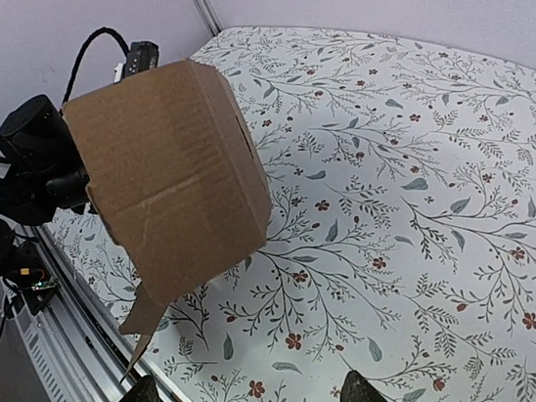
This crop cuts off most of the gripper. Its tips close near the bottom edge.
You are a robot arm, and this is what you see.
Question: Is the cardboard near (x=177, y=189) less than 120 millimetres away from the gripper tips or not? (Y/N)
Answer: Y

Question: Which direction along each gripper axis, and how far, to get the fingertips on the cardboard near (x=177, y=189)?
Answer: left: 29 millimetres, up: 41 millimetres, forward: 66 millimetres

